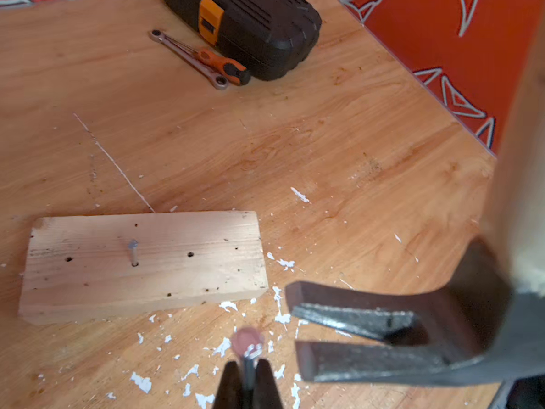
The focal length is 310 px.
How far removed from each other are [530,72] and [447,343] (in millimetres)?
73

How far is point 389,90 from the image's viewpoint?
580 mm

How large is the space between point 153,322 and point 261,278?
0.109m

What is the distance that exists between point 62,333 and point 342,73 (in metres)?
0.542

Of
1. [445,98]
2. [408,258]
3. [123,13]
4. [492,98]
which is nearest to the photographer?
[408,258]

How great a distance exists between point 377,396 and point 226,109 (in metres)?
0.372

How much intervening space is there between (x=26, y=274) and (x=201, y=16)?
40.1 centimetres

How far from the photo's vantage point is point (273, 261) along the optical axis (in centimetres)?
35.3

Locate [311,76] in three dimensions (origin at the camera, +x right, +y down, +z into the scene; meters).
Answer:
(0.065, -0.205, 0.531)

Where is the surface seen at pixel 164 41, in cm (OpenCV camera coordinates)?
(-16.6, -23.2, 45.5)

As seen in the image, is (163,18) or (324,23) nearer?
(163,18)

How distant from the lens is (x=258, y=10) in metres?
0.450

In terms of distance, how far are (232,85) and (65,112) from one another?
0.228 m

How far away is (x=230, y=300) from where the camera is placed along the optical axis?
0.301 metres

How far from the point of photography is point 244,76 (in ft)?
1.468

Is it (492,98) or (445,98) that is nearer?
(492,98)

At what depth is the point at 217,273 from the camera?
11.18 inches

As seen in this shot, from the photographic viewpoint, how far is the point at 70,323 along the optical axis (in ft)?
0.856

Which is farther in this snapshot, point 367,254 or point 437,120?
point 437,120

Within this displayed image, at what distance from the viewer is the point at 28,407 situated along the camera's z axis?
228mm

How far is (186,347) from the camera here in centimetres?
28.3

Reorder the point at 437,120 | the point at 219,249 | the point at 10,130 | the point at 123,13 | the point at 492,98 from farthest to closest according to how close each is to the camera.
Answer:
the point at 492,98 > the point at 437,120 > the point at 123,13 > the point at 10,130 > the point at 219,249

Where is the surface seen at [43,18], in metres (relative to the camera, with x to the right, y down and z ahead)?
(-0.324, -0.246, 0.407)
